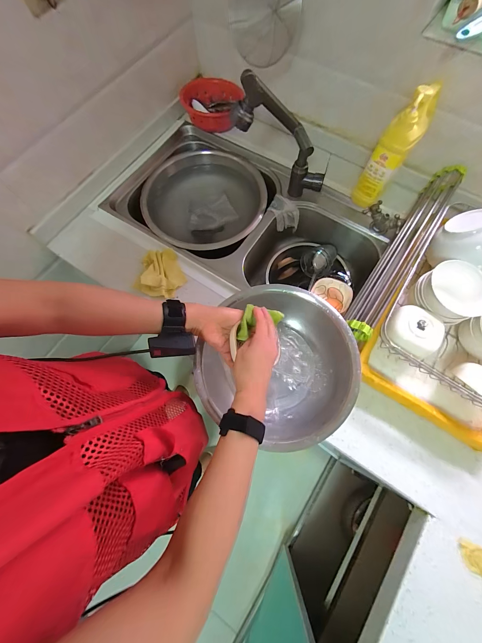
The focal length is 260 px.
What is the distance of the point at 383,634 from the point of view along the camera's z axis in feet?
1.377

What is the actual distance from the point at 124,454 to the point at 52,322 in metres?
0.197

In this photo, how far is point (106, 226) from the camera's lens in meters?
0.684

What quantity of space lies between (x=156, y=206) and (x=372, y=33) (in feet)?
2.022

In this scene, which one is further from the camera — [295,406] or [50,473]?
[295,406]

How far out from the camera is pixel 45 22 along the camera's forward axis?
0.474 m

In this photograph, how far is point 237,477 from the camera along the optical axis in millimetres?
300

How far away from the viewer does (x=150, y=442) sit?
1.008 feet

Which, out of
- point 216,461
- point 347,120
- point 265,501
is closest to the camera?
point 216,461

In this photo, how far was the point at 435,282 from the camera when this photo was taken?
1.714 ft

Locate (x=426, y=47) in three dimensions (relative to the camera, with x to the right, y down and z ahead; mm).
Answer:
(360, -531, 499)

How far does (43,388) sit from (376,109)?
0.857 m

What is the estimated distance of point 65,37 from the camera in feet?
1.642

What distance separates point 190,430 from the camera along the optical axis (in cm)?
40.2

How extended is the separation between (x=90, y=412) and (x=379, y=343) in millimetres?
525

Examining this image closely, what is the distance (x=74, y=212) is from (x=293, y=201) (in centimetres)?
58.6

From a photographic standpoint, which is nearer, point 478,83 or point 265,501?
point 478,83

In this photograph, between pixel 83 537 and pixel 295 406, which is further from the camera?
pixel 295 406

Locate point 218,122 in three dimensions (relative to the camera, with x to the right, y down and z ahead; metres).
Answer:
(-0.063, -0.559, 0.721)

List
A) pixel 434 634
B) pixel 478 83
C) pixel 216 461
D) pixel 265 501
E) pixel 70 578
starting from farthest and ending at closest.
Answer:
pixel 265 501, pixel 478 83, pixel 434 634, pixel 216 461, pixel 70 578

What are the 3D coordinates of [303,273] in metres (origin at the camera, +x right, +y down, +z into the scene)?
(0.174, -0.135, 0.722)

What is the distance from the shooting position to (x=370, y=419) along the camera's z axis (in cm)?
52.6

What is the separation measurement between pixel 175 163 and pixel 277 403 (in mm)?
740
